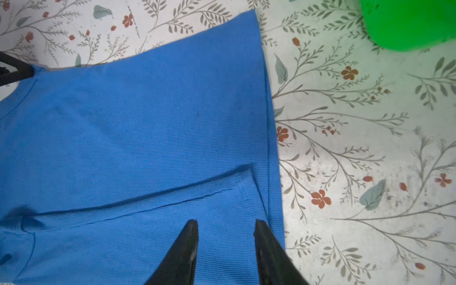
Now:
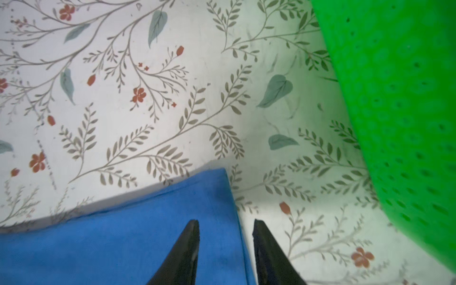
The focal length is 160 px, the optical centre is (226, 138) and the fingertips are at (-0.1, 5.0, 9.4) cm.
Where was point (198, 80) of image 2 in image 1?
out of view
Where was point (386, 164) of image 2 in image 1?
out of view
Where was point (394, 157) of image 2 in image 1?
out of view
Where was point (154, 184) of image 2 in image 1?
[205, 30]
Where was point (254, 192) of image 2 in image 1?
[274, 31]
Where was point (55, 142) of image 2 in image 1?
[139, 6]
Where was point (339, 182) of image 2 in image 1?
[338, 21]
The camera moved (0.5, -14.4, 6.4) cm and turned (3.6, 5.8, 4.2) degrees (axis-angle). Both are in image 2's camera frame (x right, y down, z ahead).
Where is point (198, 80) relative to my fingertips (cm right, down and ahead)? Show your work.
Same point in image 1: out of view, so can't triangulate
Depth ≈ 13.5 cm
Right of the camera ≈ -2.4 cm
Down from the camera ≈ -4.6 cm
Offset = (right, down, depth) - fingertips = (-2.4, -4.6, 13.5) - (-0.1, 5.0, 9.4) = (-2.3, -9.6, 4.1) cm
If I closed now, would that point be between the fingertips? no
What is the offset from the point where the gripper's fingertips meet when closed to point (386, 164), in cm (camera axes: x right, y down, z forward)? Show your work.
Same point in image 1: out of view, so can't triangulate
Depth ≈ 9.0 cm
Right of the camera = (x - centre x) · depth / focal length = (386 - 226) · 9.0 / 160 = 9.0 cm
Down from the camera = (y - centre y) · depth / focal length = (164 - 138) · 9.0 / 160 = 1.5 cm
Offset = (right, down, depth) - fingertips = (9.0, 1.5, 9.0) - (-0.1, 5.0, 9.4) = (9.1, -3.5, -0.4) cm
If I closed now, would that point be between the fingertips? no
